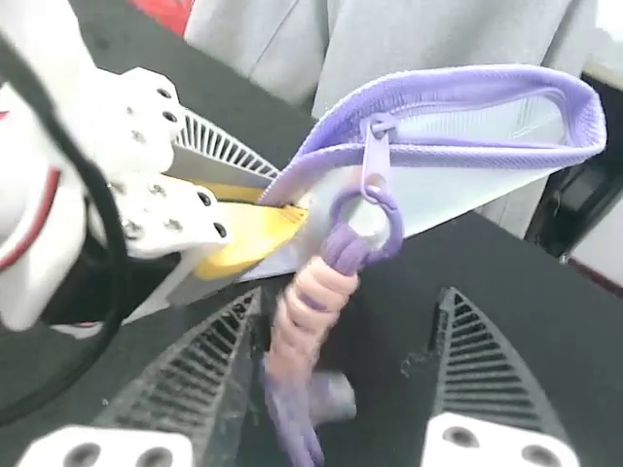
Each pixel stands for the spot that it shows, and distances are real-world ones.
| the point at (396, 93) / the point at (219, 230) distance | 72 millimetres |
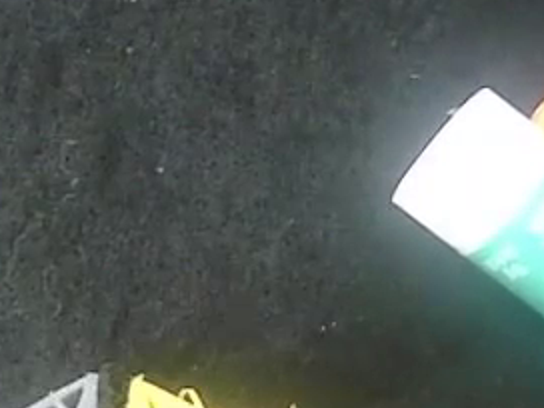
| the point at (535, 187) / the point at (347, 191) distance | 30 millimetres |
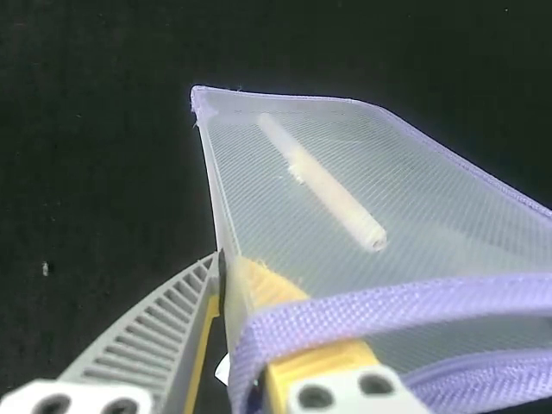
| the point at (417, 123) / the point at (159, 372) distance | 263 millimetres |
